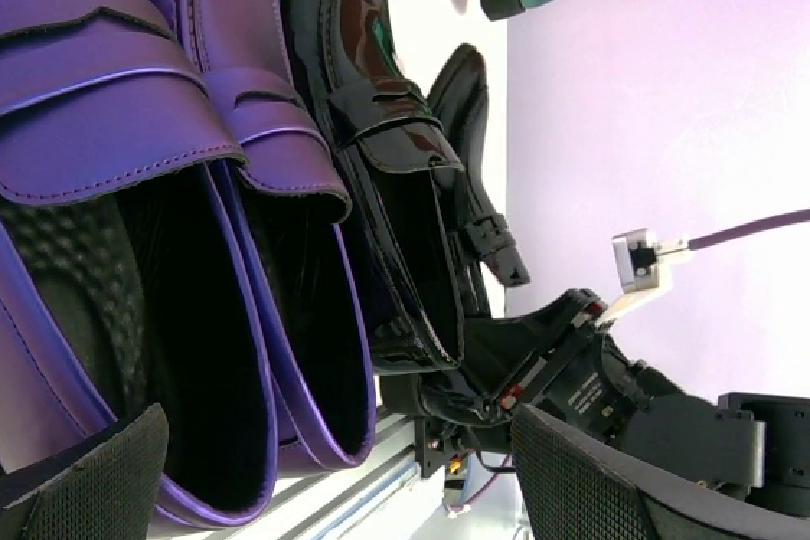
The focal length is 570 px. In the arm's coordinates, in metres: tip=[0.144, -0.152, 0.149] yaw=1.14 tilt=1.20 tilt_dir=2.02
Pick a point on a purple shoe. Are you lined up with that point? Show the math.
Purple shoe: at (52, 270)
Where the gripper would land, going straight down: (90, 383)
Offset right in the image ≈ -0.010 m
Offset up in the image ≈ 0.041 m
Image right, in the arm's axes = (cos(yaw), sin(yaw)) = (cos(1.14), sin(1.14)) = (0.418, 0.909)
Image up, in the arm's axes = (-sin(yaw), cos(yaw)) = (-0.909, 0.418)
Move = offset right × image right + offset up × image up = -0.010 × (0.418, 0.909) + 0.041 × (-0.909, 0.418) = (-0.041, 0.008) m
Target = tip + move = (0.144, -0.152) + (-0.041, 0.008) = (0.103, -0.144) m
Distance to move = √((-0.041)² + 0.008²) = 0.042 m
Lined up (within 0.02 m)? 0.042 ≥ 0.02, so no
